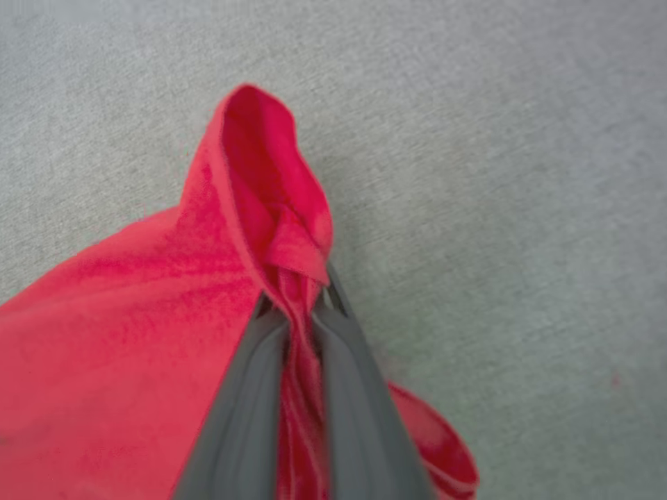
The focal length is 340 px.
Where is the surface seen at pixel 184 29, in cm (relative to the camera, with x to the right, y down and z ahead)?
(-7.9, -11.7, 17.1)

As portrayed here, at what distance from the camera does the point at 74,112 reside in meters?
0.171

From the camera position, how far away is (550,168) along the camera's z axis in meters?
0.134

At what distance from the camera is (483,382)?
0.126 meters

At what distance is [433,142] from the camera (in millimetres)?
141

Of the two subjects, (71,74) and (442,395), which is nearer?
(442,395)

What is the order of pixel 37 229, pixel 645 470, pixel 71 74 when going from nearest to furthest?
pixel 645 470, pixel 37 229, pixel 71 74

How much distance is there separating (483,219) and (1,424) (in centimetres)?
23.0

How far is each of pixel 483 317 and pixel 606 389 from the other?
0.045 meters

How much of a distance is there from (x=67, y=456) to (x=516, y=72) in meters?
0.251

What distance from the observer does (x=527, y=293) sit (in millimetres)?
129

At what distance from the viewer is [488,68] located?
5.69 inches

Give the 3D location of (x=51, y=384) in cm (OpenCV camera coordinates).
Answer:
(-12.3, 5.9, 13.4)

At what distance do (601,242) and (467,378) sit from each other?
68 millimetres

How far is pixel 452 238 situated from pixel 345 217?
0.041m

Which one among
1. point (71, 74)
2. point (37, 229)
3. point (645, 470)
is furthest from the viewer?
point (71, 74)

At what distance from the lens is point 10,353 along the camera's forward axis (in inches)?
5.52

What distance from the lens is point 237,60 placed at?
16.0 centimetres

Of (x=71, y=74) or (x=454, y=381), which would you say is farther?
(x=71, y=74)

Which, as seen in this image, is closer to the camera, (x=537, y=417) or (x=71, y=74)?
(x=537, y=417)

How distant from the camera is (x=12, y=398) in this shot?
0.139 metres

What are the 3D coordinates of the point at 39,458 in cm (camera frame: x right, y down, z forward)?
(-13.2, 9.4, 13.6)

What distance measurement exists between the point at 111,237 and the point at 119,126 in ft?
0.199
